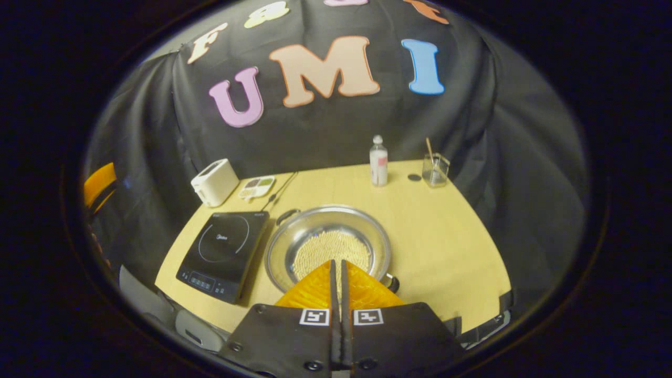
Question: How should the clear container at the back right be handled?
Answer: Gently, keeping it upright.

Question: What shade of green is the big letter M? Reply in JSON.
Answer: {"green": false, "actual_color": "peach-orange"}

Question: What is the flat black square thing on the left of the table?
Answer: It is a portable induction cooktop.

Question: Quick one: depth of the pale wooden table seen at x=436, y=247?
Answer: 35.7 cm

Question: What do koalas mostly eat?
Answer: Koalas mostly eat eucalyptus leaves.

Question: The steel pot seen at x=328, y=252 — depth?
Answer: 40.1 cm

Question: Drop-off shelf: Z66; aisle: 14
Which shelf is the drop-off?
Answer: Shelf Z66

